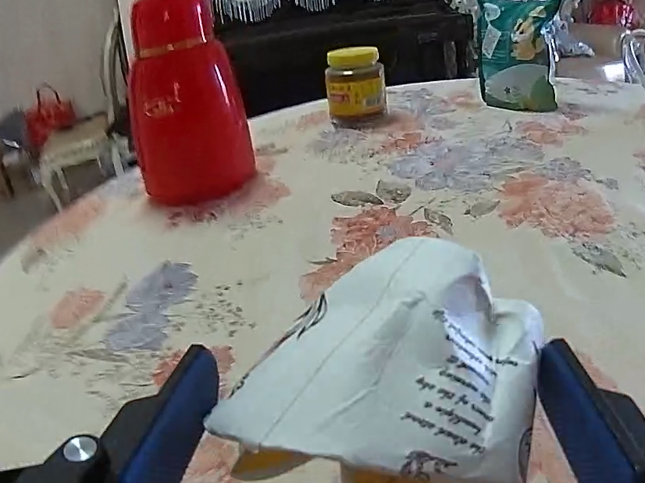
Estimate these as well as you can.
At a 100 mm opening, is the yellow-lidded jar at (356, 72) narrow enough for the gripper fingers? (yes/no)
Yes.
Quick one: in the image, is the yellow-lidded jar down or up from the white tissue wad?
Up.
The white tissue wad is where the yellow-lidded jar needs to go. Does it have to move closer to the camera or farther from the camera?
Closer.
